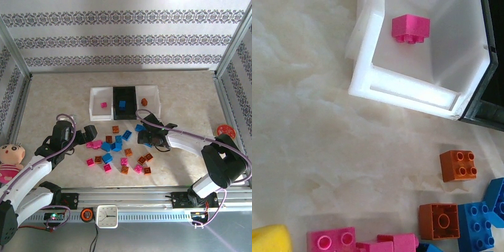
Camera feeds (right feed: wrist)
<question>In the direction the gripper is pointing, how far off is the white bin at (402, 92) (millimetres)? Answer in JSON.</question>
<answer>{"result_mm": 158}</answer>
